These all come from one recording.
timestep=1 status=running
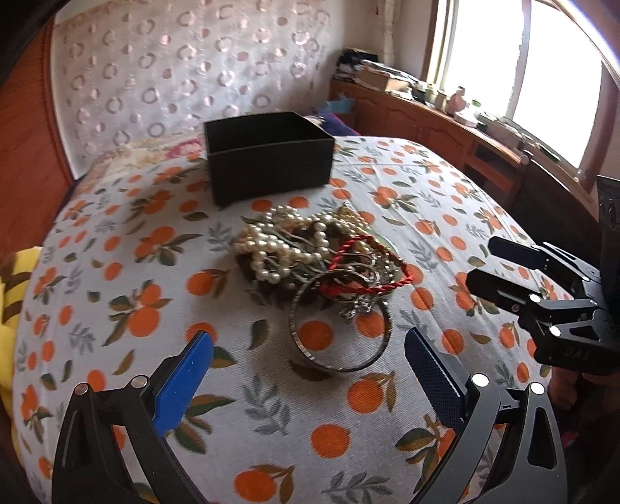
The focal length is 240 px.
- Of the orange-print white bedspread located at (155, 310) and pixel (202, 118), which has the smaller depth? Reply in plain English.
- Out of the orange-print white bedspread located at (155, 310) and pixel (202, 118), closest to the camera is the orange-print white bedspread located at (155, 310).
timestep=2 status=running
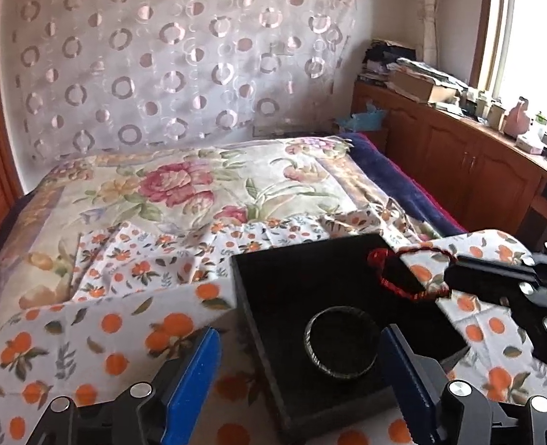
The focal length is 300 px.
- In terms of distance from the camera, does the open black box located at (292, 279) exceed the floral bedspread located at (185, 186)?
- no
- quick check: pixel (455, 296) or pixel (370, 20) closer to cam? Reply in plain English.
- Of pixel (370, 20) and pixel (455, 296), the one nearer the lens is pixel (455, 296).
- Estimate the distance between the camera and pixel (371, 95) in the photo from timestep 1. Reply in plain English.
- The camera is separated from pixel (371, 95) in the photo from timestep 1 by 1.469 m.
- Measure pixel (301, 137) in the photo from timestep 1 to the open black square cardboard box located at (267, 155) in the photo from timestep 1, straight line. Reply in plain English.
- Pixel (301, 137) in the photo from timestep 1 and the open black square cardboard box located at (267, 155) in the photo from timestep 1 sit about 0.103 m from each other.
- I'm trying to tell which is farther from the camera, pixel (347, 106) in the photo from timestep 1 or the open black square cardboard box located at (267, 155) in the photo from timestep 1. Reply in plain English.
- Of pixel (347, 106) in the photo from timestep 1 and the open black square cardboard box located at (267, 155) in the photo from timestep 1, the more remote from the camera is pixel (347, 106) in the photo from timestep 1.
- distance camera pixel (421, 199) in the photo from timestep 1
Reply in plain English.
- Relative to the camera, pixel (421, 199) in the photo from timestep 1 sits at a depth of 0.266 m.
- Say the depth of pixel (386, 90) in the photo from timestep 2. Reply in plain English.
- Pixel (386, 90) in the photo from timestep 2 sits 1.757 m from the camera.
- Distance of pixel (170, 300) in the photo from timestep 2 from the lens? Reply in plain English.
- As far as I can tell, pixel (170, 300) in the photo from timestep 2 is 0.249 m from the camera.
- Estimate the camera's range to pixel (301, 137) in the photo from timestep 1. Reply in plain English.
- Seen from the camera, pixel (301, 137) in the photo from timestep 1 lies at a depth of 0.278 m.
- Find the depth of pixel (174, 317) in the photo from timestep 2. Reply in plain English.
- The estimated depth of pixel (174, 317) in the photo from timestep 2 from the camera is 0.235 m.
